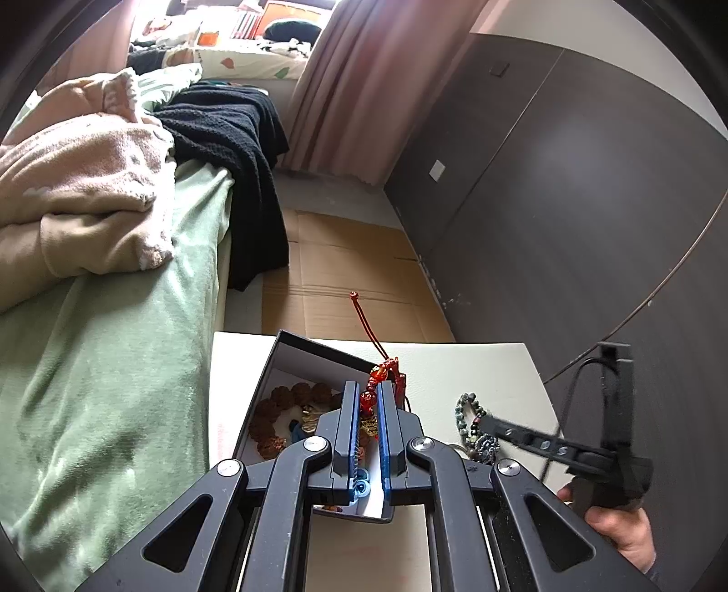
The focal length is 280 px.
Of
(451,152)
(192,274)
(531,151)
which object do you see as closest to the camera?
(192,274)

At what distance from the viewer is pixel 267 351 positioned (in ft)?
0.795

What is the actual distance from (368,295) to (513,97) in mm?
986

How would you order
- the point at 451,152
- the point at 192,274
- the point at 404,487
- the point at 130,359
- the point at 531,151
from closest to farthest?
1. the point at 404,487
2. the point at 130,359
3. the point at 192,274
4. the point at 531,151
5. the point at 451,152

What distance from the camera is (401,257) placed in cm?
122.9

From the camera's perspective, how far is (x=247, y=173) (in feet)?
1.536

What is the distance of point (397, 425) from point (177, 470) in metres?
0.182

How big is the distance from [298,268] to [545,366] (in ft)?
2.827

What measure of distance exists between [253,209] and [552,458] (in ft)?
2.136

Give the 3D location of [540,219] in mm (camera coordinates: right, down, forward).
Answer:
(534, -297, 701)

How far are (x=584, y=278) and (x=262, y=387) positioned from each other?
777 millimetres

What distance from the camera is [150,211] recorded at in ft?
0.785

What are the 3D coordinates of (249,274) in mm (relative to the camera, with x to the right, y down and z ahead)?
(-349, -126, 778)

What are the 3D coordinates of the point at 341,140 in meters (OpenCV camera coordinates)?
(-0.131, -0.917, 1.250)

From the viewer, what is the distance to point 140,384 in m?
0.170

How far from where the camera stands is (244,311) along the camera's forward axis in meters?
0.769

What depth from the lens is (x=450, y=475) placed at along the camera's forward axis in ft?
0.208

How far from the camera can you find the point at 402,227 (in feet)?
4.623

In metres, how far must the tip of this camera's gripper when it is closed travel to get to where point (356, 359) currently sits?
0.078

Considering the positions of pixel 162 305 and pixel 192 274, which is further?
pixel 192 274

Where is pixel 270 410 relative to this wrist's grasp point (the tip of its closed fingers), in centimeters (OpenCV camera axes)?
(-7.1, 3.5, 6.2)

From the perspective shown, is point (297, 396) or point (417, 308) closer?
point (297, 396)

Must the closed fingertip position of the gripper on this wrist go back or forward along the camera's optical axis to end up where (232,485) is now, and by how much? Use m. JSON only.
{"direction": "back", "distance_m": 0.075}

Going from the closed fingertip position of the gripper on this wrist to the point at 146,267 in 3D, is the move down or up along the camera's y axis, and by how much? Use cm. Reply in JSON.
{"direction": "up", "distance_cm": 8.6}

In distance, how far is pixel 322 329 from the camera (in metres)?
0.841

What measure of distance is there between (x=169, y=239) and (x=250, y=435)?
0.811 feet

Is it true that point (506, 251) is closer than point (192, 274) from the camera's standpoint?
No
